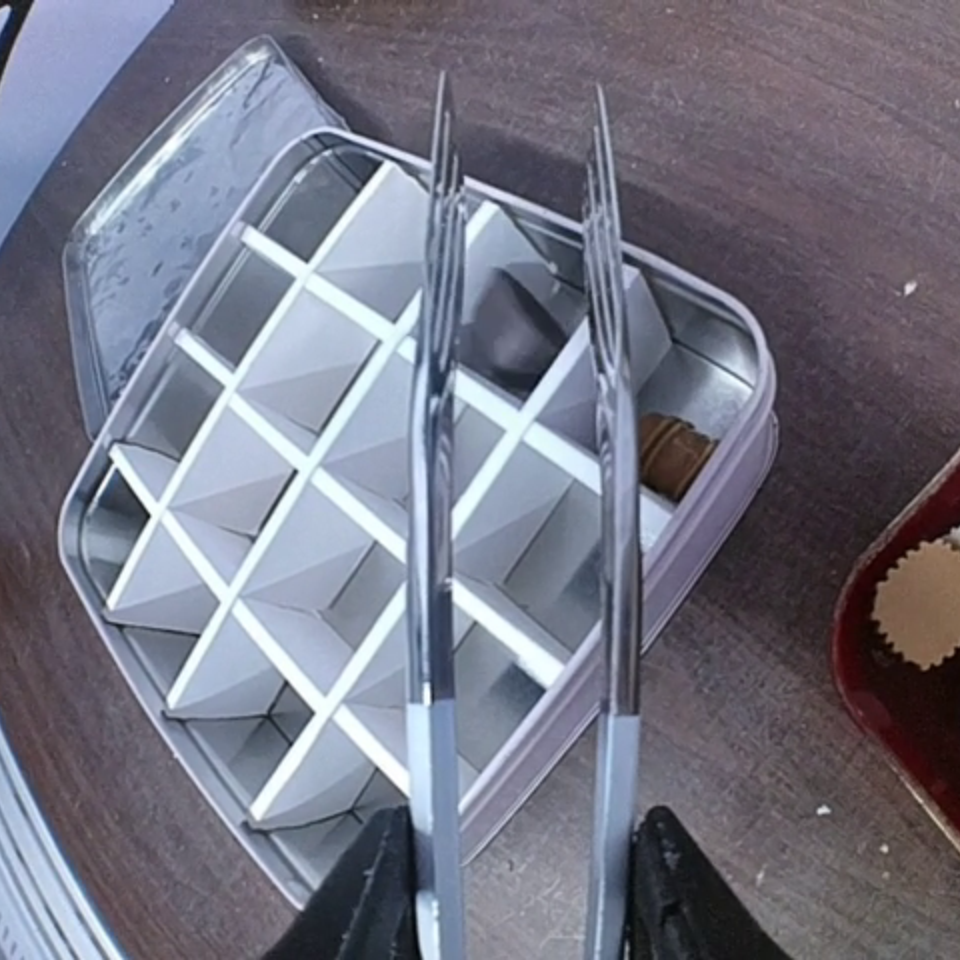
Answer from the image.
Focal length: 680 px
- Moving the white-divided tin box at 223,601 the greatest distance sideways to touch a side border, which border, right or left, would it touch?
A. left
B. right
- B. right
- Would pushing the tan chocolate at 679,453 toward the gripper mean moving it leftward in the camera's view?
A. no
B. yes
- B. yes
